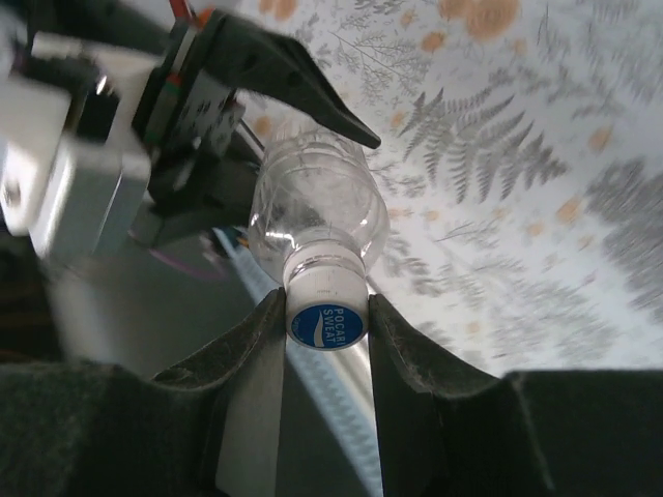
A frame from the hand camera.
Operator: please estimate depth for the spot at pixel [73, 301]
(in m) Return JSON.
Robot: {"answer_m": 0.814}
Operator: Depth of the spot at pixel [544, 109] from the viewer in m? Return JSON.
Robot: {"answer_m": 0.331}
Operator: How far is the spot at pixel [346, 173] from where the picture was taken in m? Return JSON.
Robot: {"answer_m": 0.184}
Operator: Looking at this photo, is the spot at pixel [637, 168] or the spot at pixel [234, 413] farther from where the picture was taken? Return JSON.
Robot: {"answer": "spot at pixel [637, 168]"}
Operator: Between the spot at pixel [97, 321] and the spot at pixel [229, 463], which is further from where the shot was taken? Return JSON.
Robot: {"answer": "spot at pixel [97, 321]"}
